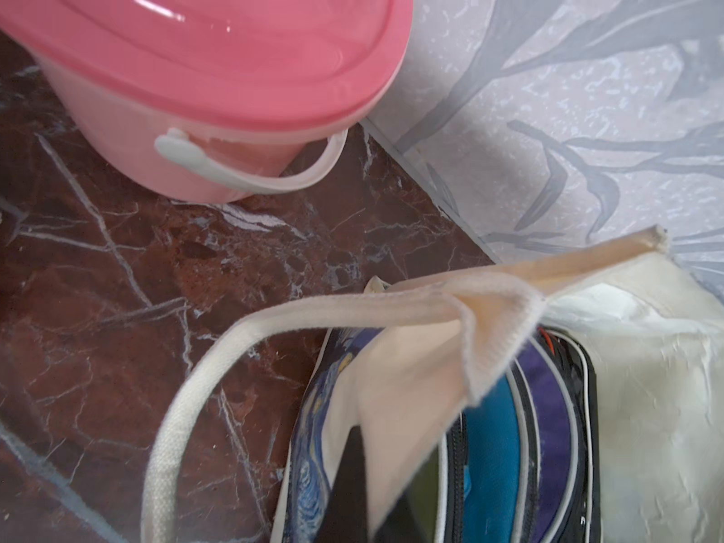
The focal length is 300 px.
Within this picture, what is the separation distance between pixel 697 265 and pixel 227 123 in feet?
1.83

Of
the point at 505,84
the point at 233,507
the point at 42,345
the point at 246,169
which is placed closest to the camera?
the point at 246,169

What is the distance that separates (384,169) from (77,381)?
0.35 metres

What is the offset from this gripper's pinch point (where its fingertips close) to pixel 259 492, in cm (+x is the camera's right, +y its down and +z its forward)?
(-9.2, 13.3, 17.4)

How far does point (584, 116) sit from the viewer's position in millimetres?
308

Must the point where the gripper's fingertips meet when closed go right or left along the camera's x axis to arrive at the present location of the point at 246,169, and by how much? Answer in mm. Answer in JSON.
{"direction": "left", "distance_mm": 62}

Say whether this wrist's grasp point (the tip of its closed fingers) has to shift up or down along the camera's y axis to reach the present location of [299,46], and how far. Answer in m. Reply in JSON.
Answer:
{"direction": "up", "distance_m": 0.141}

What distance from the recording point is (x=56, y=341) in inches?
8.60

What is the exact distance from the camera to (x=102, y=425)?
224 millimetres

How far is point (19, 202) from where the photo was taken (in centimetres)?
21.9

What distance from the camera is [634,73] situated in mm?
264

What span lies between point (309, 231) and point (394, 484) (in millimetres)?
282

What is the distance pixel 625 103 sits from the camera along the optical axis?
0.931ft

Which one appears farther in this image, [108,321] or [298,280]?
[298,280]

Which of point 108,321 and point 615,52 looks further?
point 615,52

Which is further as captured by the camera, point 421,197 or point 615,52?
point 421,197

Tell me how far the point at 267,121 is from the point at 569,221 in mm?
438

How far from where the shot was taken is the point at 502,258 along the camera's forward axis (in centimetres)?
53.3

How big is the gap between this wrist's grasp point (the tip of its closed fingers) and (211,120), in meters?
0.12

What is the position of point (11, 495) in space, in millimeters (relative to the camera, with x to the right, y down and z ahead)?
(-223, 134, 198)

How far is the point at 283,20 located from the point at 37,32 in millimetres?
80

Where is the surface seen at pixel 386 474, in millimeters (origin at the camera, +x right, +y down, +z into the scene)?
(6, 45, 72)

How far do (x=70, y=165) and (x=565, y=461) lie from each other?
1.289ft

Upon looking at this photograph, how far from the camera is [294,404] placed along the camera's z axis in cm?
29.6

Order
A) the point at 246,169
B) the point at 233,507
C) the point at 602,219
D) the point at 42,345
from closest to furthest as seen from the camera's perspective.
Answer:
the point at 246,169
the point at 42,345
the point at 233,507
the point at 602,219

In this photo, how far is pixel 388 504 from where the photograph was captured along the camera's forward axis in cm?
6.5

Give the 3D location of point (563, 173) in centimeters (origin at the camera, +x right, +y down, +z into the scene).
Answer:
(24.7, -11.3, 36.5)
